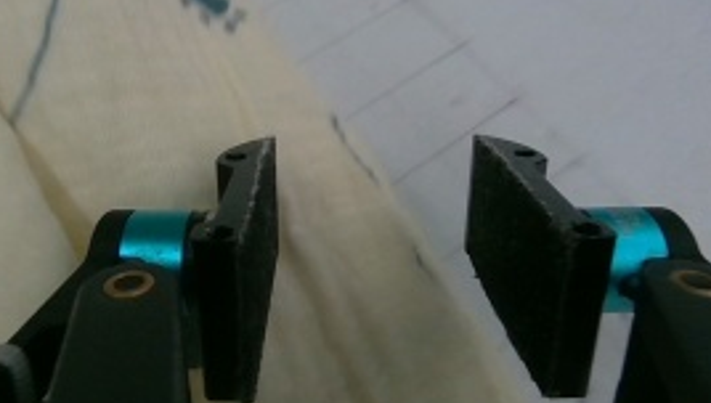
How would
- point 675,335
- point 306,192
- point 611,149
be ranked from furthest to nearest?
point 611,149
point 306,192
point 675,335

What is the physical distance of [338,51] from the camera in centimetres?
14.2

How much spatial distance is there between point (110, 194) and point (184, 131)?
0.02 metres

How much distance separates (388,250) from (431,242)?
12 millimetres

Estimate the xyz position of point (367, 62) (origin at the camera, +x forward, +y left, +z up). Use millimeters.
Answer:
(141, -3, 35)

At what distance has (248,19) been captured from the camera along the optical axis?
0.14 meters

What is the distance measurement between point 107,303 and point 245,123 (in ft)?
0.22

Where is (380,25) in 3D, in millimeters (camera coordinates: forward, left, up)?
(146, -6, 45)

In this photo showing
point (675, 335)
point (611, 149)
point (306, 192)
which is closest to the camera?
point (675, 335)

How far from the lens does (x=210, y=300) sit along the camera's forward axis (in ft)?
0.23

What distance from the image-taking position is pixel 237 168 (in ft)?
0.30

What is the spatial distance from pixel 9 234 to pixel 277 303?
6.0cm

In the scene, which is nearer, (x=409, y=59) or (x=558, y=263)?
(x=558, y=263)

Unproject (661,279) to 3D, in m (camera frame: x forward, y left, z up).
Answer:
(0.068, -0.034, -0.009)

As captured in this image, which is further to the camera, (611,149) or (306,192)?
(611,149)

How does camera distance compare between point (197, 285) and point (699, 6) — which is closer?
point (197, 285)

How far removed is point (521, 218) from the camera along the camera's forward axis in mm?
79

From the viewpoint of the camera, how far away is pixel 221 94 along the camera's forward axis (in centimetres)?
12.8

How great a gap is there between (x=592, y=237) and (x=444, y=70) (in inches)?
3.24

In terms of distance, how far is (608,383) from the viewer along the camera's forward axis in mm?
109

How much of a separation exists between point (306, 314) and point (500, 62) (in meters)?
0.08

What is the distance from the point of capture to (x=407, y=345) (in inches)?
4.32

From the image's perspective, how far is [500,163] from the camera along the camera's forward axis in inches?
3.35
